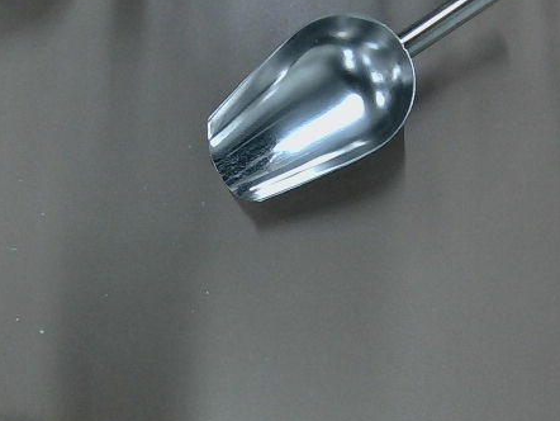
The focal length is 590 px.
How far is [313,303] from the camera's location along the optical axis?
0.402 m

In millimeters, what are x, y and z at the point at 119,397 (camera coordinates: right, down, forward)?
(-109, 127, 391)

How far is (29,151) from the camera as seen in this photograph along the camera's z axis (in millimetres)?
421

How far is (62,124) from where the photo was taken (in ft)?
1.392

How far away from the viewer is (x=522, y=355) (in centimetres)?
39.6

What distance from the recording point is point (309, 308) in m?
0.401

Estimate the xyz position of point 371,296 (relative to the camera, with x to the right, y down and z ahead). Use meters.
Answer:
(0.063, 0.059, 0.403)

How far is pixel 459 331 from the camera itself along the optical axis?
0.399 metres

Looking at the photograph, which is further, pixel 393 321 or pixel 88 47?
pixel 88 47

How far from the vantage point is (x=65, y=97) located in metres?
0.428

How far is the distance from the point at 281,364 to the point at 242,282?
6.2 centimetres

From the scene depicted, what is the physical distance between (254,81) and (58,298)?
202 millimetres

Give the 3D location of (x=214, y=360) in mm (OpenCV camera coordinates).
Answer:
(-45, 103, 395)

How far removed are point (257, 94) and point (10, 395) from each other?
0.265 meters

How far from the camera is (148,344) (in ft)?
1.304

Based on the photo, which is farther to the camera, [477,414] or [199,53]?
[199,53]

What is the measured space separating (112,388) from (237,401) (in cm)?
8.6

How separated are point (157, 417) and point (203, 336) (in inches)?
2.44

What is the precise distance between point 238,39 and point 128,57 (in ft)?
0.270

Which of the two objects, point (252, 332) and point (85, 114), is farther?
point (85, 114)

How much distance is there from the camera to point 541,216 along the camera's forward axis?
0.412m
